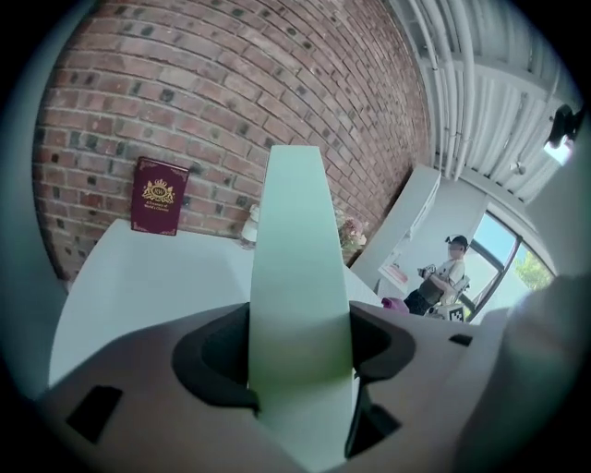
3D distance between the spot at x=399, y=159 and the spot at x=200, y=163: 140.2 cm
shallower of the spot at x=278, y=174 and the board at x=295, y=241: The board at x=295, y=241
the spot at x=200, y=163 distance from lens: 36.6 cm
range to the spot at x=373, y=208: 113.8 cm
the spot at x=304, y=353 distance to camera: 8.0 cm
